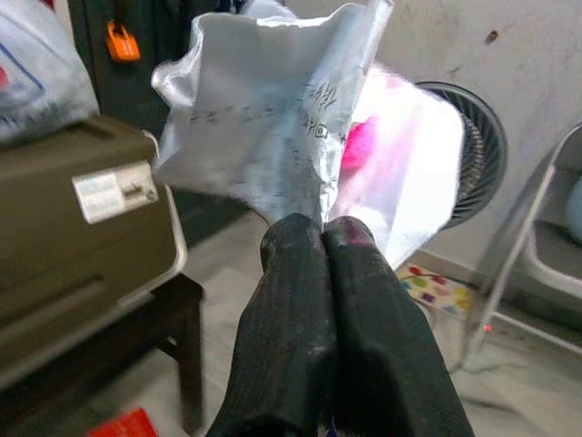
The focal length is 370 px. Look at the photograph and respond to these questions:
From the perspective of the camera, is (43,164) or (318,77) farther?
(43,164)

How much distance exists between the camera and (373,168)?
0.13 m

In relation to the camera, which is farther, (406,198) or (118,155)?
(118,155)

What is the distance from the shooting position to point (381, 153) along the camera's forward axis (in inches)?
5.20

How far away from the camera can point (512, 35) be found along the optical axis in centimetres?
105.3

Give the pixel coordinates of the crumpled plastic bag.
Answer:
(291, 119)

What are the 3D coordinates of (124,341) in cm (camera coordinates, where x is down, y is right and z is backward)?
(17.2, -22.8, -51.3)

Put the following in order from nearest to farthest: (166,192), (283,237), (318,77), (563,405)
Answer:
(283,237) < (318,77) < (166,192) < (563,405)

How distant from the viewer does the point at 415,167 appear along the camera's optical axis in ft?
0.44

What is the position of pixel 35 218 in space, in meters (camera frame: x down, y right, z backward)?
(0.002, -0.258, -0.378)

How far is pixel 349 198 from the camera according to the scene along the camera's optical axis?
0.13 m

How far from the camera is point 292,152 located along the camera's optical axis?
5.20 inches

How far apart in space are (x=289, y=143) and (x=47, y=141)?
46.8 cm

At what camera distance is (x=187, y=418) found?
787 mm

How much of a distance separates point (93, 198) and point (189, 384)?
0.47m

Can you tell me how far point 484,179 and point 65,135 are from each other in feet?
2.09

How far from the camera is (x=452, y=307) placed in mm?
1243

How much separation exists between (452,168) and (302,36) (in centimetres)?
6.9
